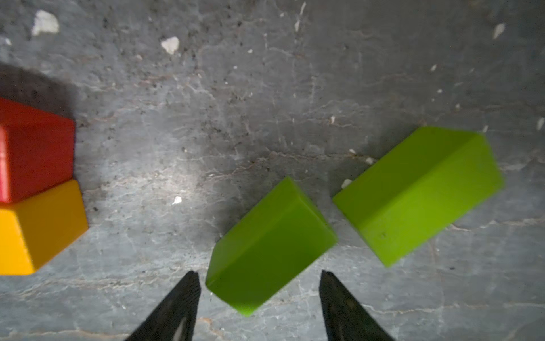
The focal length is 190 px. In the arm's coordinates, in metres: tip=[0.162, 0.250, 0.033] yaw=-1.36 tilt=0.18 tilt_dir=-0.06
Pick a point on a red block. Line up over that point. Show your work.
Red block: at (37, 134)
Going straight down, the gripper lands at: (265, 280)
Error right in the picture: about -0.093 m
Error up in the picture: about 0.067 m
Picture right, in the arm's axes = (cos(yaw), sin(yaw)) = (cos(-1.36), sin(-1.36)) = (0.209, -0.978)
Picture up, in the arm's axes = (-sin(yaw), cos(yaw)) = (0.978, 0.209)
Move = error right * picture right + error up * picture up = -0.093 * (0.209, -0.978) + 0.067 * (0.978, 0.209) = (0.046, 0.105) m
Target = tip + move = (0.162, 0.250) + (0.046, 0.105) = (0.208, 0.355) m
Distance to move = sqrt(0.046^2 + 0.105^2) = 0.115 m
Lined up to begin with (within 0.02 m)? 0.115 >= 0.02, so no
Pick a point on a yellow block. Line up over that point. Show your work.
Yellow block: at (42, 223)
Going straight down, the gripper lands at: (265, 280)
Error right in the picture: about -0.099 m
Error up in the picture: about 0.030 m
Picture right, in the arm's axes = (cos(yaw), sin(yaw)) = (cos(-1.36), sin(-1.36)) = (0.209, -0.978)
Picture up, in the arm's axes = (-sin(yaw), cos(yaw)) = (0.978, 0.209)
Move = error right * picture right + error up * picture up = -0.099 * (0.209, -0.978) + 0.030 * (0.978, 0.209) = (0.009, 0.103) m
Target = tip + move = (0.162, 0.250) + (0.009, 0.103) = (0.171, 0.353) m
Distance to move = sqrt(0.009^2 + 0.103^2) = 0.103 m
Lined up to begin with (within 0.02 m)? 0.103 >= 0.02, so no
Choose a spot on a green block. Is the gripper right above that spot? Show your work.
Green block: at (438, 174)
Going straight down, the gripper lands at: (265, 280)
Error right in the picture: about 0.072 m
Error up in the picture: about 0.052 m
Picture right, in the arm's axes = (cos(yaw), sin(yaw)) = (cos(-1.36), sin(-1.36)) = (0.209, -0.978)
Picture up, in the arm's axes = (-sin(yaw), cos(yaw)) = (0.978, 0.209)
Move = error right * picture right + error up * picture up = 0.072 * (0.209, -0.978) + 0.052 * (0.978, 0.209) = (0.066, -0.060) m
Target = tip + move = (0.162, 0.250) + (0.066, -0.060) = (0.228, 0.190) m
Distance to move = sqrt(0.066^2 + (-0.060)^2) = 0.089 m
Lined up (within 0.02 m)? 0.089 >= 0.02, so no
